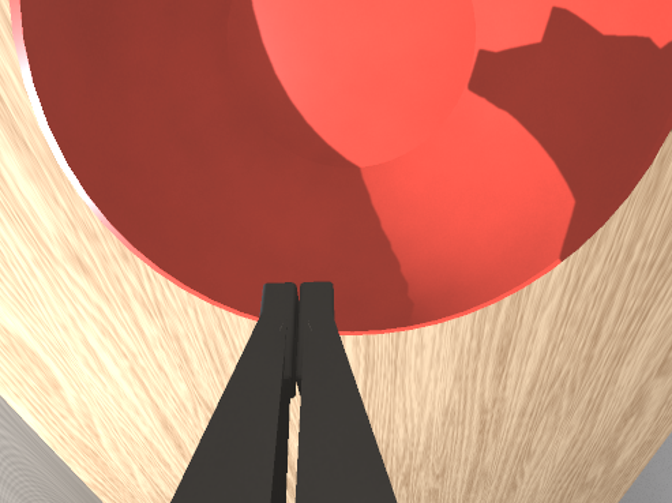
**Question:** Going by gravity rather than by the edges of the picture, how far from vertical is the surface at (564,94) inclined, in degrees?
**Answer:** 25

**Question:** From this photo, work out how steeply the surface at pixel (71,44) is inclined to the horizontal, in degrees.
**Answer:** 81

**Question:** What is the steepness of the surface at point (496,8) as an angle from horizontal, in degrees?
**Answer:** 46

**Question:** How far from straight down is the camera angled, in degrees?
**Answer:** 39

